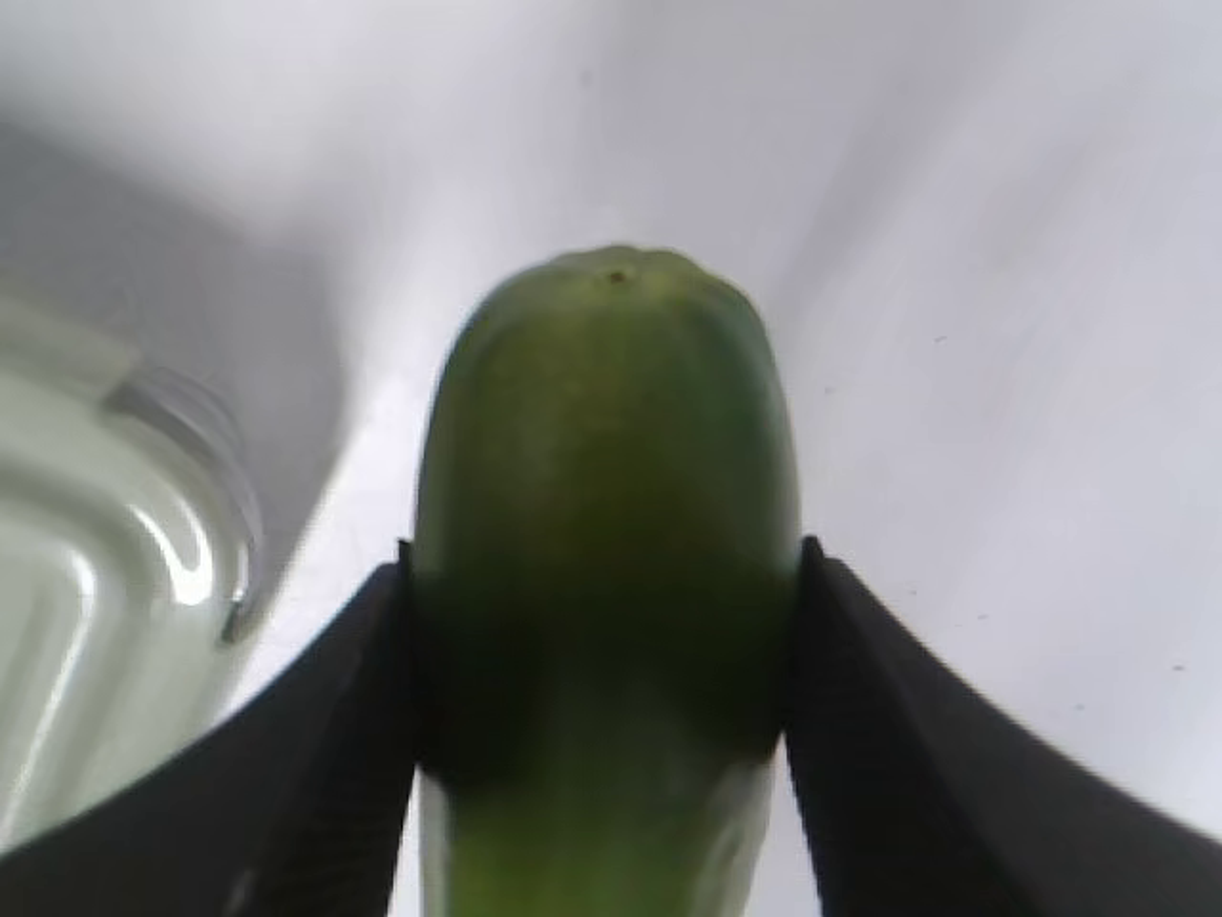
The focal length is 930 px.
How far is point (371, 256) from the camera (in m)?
0.169
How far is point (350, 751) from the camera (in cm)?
8.4
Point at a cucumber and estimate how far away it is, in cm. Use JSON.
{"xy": [608, 535], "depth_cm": 8.4}
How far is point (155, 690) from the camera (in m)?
0.200
